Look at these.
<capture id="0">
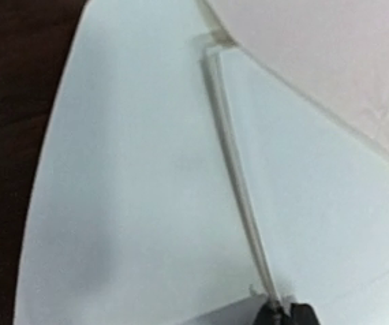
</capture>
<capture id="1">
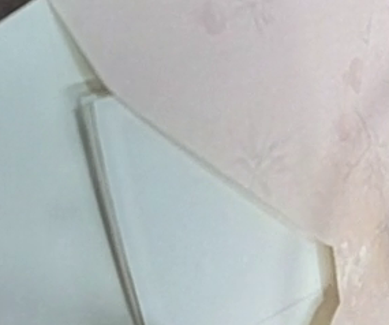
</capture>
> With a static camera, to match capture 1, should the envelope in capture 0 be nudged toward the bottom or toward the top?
toward the bottom
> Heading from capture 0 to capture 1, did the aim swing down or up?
up
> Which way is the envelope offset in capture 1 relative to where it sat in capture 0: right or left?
left
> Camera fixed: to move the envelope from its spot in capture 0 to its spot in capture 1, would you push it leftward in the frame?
yes
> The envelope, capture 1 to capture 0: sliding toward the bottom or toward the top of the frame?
toward the top
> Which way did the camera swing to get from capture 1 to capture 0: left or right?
left
